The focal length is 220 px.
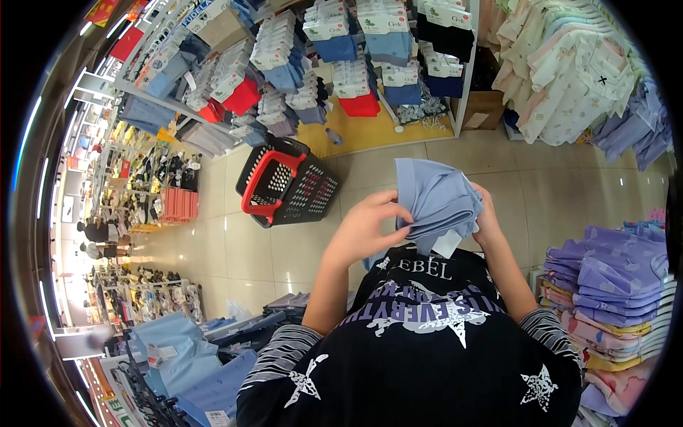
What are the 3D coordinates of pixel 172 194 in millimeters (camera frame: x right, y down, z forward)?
(-1878, -317, 1751)

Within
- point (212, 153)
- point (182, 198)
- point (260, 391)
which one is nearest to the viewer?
point (260, 391)

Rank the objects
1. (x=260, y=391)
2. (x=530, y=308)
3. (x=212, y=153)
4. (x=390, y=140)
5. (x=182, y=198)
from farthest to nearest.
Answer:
(x=182, y=198), (x=390, y=140), (x=212, y=153), (x=530, y=308), (x=260, y=391)

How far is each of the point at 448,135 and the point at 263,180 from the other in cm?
118.8

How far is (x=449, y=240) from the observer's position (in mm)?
334

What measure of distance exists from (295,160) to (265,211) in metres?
0.237

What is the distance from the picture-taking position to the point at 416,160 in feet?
1.049

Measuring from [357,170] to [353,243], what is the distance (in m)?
1.189

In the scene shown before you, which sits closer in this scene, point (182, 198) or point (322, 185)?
point (322, 185)

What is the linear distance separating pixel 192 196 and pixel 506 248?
2.687 m

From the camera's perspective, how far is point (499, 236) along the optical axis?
287 millimetres

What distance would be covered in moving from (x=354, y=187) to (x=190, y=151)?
2431mm

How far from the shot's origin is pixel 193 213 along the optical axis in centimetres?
203.4

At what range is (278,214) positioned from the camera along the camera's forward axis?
0.932m

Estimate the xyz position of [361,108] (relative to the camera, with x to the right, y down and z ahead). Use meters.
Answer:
(0.050, -0.449, 0.774)

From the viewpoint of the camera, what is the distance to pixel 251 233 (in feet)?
5.680

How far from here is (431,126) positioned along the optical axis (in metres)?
1.226

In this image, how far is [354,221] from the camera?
0.292m

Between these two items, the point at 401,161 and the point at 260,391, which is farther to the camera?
the point at 401,161

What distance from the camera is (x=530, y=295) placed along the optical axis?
0.271 meters

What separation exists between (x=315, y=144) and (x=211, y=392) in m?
1.520

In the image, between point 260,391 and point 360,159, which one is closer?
point 260,391

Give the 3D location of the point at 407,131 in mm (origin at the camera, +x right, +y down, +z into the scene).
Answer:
(375, -590, 1282)
